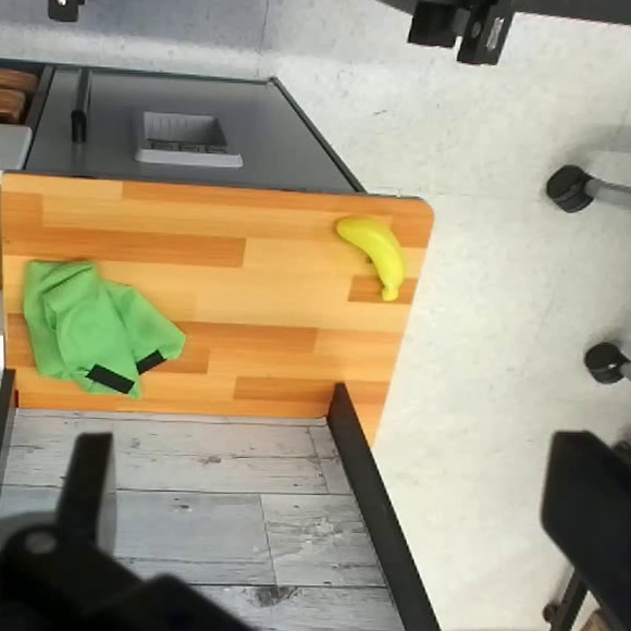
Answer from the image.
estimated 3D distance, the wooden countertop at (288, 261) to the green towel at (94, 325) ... 0.187 meters
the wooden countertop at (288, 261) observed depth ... 0.731 meters
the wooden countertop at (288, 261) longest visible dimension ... 0.382 meters
